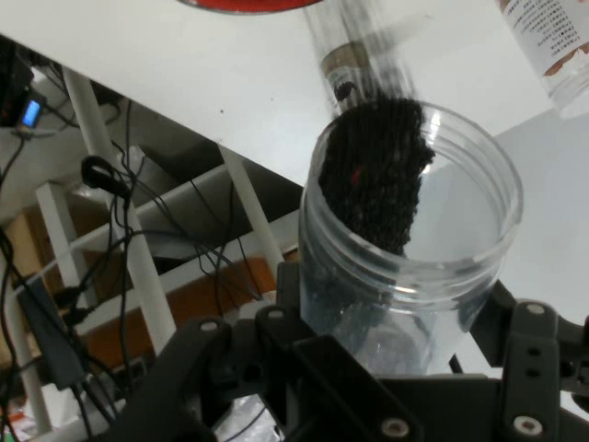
Input: Would the spot at 144,360 be more than 64 centimeters from the camera in this shot?
Output: yes
Input: Of the spot at 270,50 and the spot at 429,31, which sits deeper in the scene?
Output: spot at 429,31
Input: What's the spatial distance between the spot at 32,41 and the spot at 80,87 (centimeters)? Digits only.
Output: 68.0
Input: Who is nearer to the camera, the spot at 497,52 or the spot at 80,87?
Output: spot at 497,52
